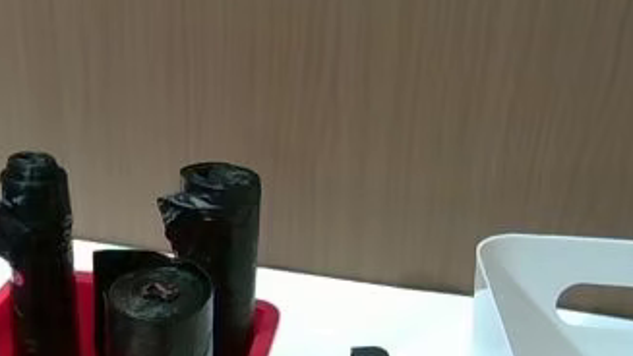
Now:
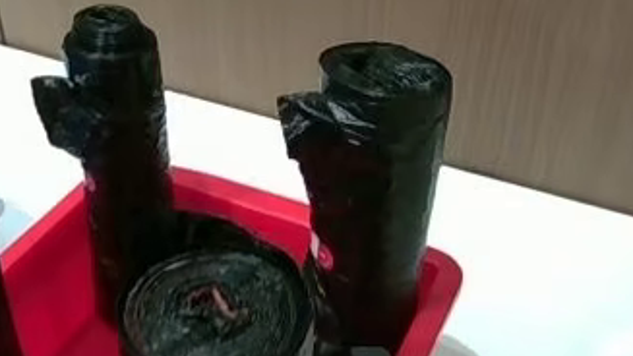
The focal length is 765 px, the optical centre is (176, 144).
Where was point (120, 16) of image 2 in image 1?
[40, 158]
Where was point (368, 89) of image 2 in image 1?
[213, 186]
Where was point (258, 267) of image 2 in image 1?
[177, 271]
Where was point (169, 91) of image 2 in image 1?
hidden
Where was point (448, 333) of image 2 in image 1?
out of view
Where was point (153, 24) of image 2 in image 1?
hidden
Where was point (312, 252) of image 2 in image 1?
hidden
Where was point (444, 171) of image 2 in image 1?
[255, 271]
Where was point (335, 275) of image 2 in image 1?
hidden
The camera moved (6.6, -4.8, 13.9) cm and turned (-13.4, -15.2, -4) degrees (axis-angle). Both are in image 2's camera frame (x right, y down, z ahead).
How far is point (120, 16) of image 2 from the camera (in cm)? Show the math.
In image 1: (40, 158)
Lens distortion: small
With the camera's turn undone = (40, 158) rotated by (13.4, 15.2, 4) degrees = (250, -26)
Disparity in x = 250 - 120 = 130 px
Pixels from centre = 250 - 176 = 74 px
Depth = (focal length * move right - pixels from centre * move ahead) / disparity = (765 * 6.6 - 74 * 13.9) / 130 = (5049 - 1028.6) / 130 = 4020.4 / 130 = 30.9 cm
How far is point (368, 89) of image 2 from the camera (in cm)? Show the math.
In image 1: (213, 186)
Lens distortion: small
With the camera's turn undone = (213, 186) rotated by (13.4, 15.2, 4) degrees = (430, 12)
Disparity in y = 12 - 89 = -77 px
Pixels from centre = 12 - 144 = -132 px
Depth = (focal length * move down - pixels from centre * move ahead) / disparity = (765 * (-4.8) - (-132) * 13.9) / (-77) = (-3672 - (-1834.8)) / (-77) = -1837.2 / (-77) = 23.9 cm
